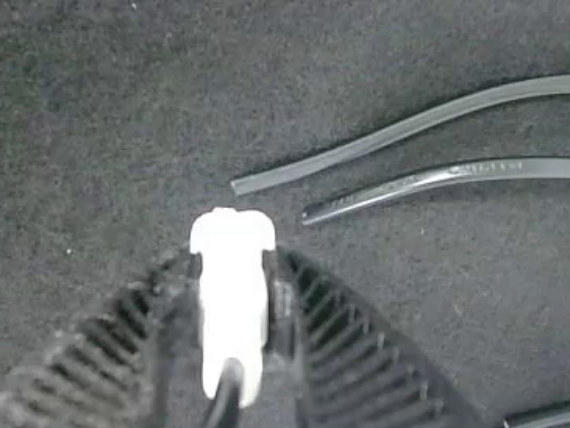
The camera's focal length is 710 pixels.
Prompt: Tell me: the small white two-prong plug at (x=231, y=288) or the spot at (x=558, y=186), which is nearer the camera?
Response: The small white two-prong plug at (x=231, y=288)

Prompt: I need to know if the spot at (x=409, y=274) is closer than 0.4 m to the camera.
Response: Yes

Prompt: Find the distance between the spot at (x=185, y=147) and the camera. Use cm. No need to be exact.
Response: Roughly 17 cm

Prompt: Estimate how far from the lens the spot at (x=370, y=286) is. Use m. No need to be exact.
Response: Roughly 0.19 m

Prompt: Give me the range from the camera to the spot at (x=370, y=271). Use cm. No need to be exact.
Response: Roughly 19 cm

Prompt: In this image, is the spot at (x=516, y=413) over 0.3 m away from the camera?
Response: No

